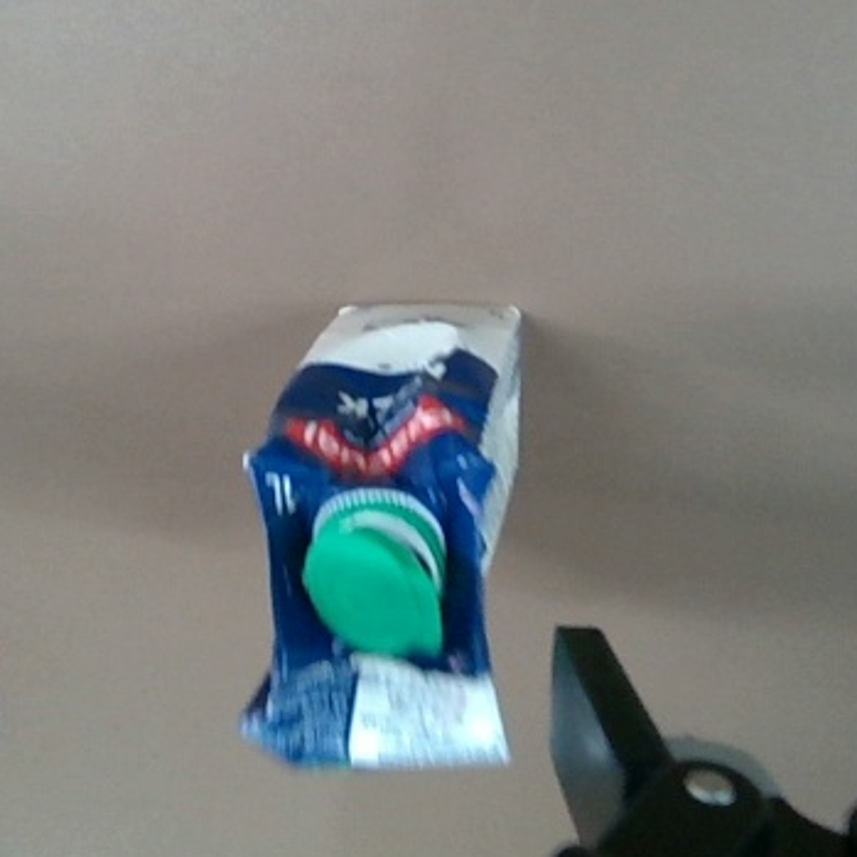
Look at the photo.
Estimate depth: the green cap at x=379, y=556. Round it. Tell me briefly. Along the camera's viewing axis, the green cap at x=379, y=556 is 0.20 m out.
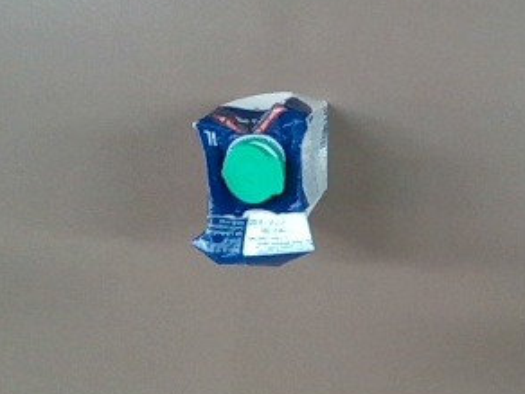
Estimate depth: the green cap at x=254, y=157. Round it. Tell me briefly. Along the camera's viewing axis, the green cap at x=254, y=157 is 0.35 m out.
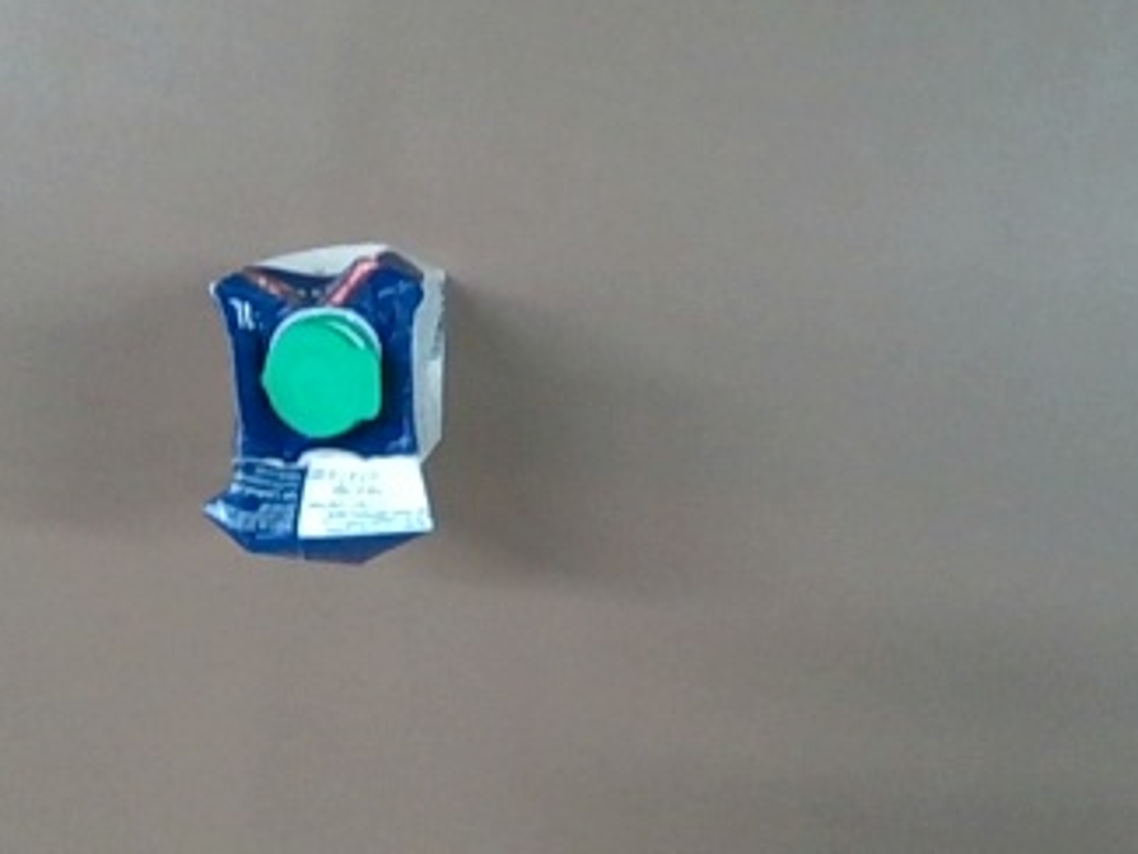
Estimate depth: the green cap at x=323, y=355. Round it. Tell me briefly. Along the camera's viewing axis, the green cap at x=323, y=355 is 0.36 m out.
